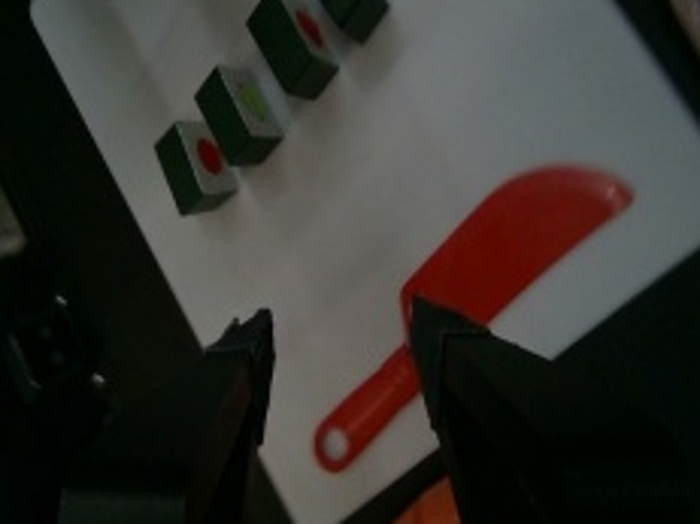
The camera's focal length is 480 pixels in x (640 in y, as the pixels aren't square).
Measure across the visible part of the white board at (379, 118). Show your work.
Actual size ~ 27.9 cm
Edges: (150, 238), (607, 0)
Apparent size = sqrt((607 - 150)**2 + (238 - 0)**2) = 515 px
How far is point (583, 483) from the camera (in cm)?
7.1
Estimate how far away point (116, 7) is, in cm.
30.9
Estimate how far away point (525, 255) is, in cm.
23.9
